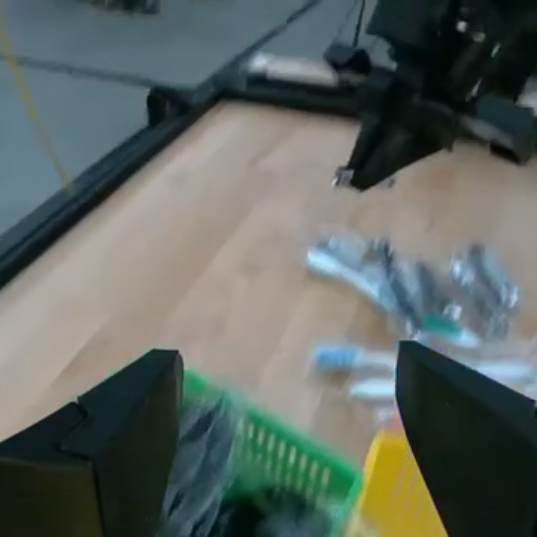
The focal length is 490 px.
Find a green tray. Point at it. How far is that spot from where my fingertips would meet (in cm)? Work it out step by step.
Where the fingertips would meet: pixel (287, 357), depth ≈ 11.0 cm
Green tray: pixel (279, 460), depth ≈ 27.3 cm
Forward = object depth − fingertip depth = 27.3 − 11.0 = 16.3 cm
Right of the fingertips ≈ 1.1 cm
Down from the fingertips ≈ 8.7 cm
Total distance = √(forward² + right² + down²) = √(16.3² + 1.1² + 8.7²) = 18.5 cm
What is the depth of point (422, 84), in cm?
35.1
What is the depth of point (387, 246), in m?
0.44
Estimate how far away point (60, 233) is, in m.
0.49
